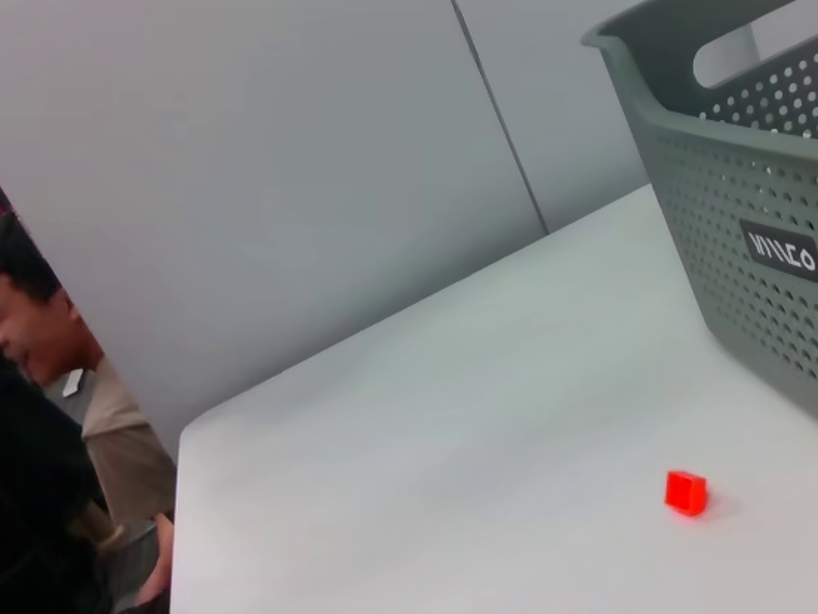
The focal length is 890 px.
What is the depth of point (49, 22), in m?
0.691
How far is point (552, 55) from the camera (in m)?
0.821
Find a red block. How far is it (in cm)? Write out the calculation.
Pixel: (685, 491)
Opposite edges: (686, 472), (686, 516)
Size in the image = 516 - 472 = 44 px
Physical size: about 2.0 cm
Depth = focal length * physical size / size in the image = 890 * 2.0 / 44 = 40.5 cm
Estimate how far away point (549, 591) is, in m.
0.412
